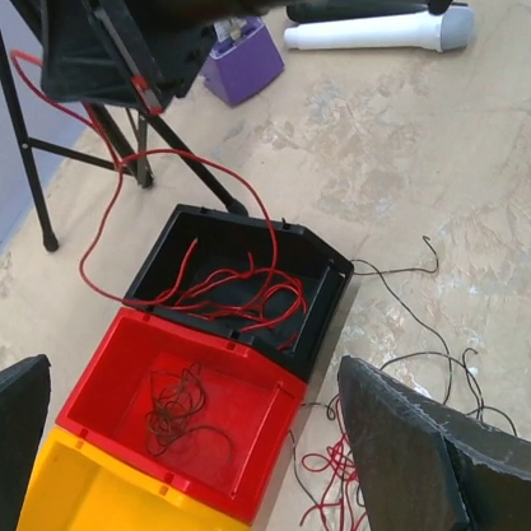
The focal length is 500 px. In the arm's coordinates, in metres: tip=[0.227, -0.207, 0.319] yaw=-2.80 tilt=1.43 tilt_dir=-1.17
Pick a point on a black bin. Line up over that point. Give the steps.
Black bin: at (326, 321)
Where the gripper would land: (342, 512)
Error right in the image ≈ 0.011 m, after correcting for the viewing angle (in raw pixels, the point is left of the landing spot)
Error up in the image ≈ 0.149 m
Image right, in the arm's axes = (cos(yaw), sin(yaw)) = (cos(-2.80), sin(-2.80)) = (-0.942, -0.335)
Image up, in the arm's axes = (-sin(yaw), cos(yaw)) = (0.335, -0.942)
Move = error right * image right + error up * image up = 0.011 * (-0.942, -0.335) + 0.149 * (0.335, -0.942) = (0.040, -0.144) m
Target = tip + move = (0.227, -0.207) + (0.040, -0.144) = (0.267, -0.351) m
Length of the move = sqrt(0.040^2 + (-0.144)^2) = 0.149 m
Lined up to begin with (within 0.02 m)? 0.149 >= 0.02, so no
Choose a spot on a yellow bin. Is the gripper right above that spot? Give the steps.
Yellow bin: at (124, 525)
Where the gripper would land: (342, 512)
Error right in the image ≈ -0.192 m
Error up in the image ≈ -0.001 m
Image right, in the arm's axes = (cos(yaw), sin(yaw)) = (cos(-2.80), sin(-2.80)) = (-0.942, -0.335)
Image up, in the arm's axes = (-sin(yaw), cos(yaw)) = (0.335, -0.942)
Move = error right * image right + error up * image up = -0.192 * (-0.942, -0.335) + (-0.001) * (0.335, -0.942) = (0.181, 0.065) m
Target = tip + move = (0.227, -0.207) + (0.181, 0.065) = (0.408, -0.142) m
Length of the move = sqrt(0.181^2 + 0.065^2) = 0.192 m
Lined up (within 0.02 m)? 0.192 >= 0.02, so no
